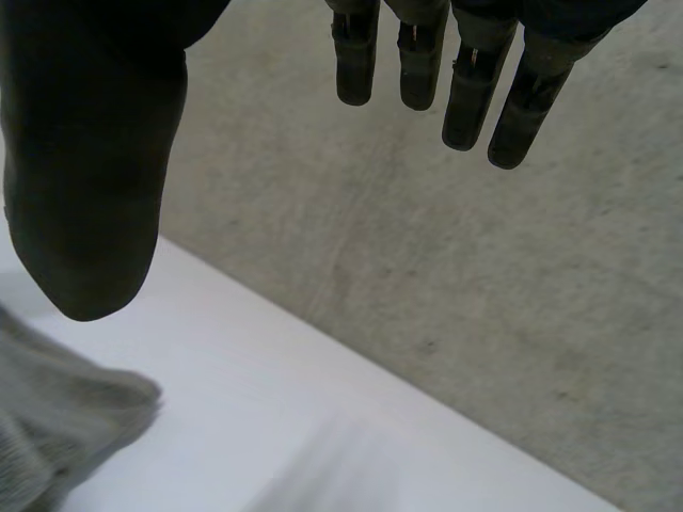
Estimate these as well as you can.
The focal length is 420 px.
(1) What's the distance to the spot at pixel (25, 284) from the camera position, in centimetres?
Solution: Approximately 54.3cm.
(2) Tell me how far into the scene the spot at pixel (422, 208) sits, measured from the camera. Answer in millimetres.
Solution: Approximately 670mm.
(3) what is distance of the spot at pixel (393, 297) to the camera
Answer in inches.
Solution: Approximately 27.5in.
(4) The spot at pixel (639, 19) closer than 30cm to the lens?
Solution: Nope.
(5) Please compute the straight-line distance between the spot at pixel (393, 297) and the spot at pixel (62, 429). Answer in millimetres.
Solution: Approximately 493mm.
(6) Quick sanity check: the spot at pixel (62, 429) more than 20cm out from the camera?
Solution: Yep.
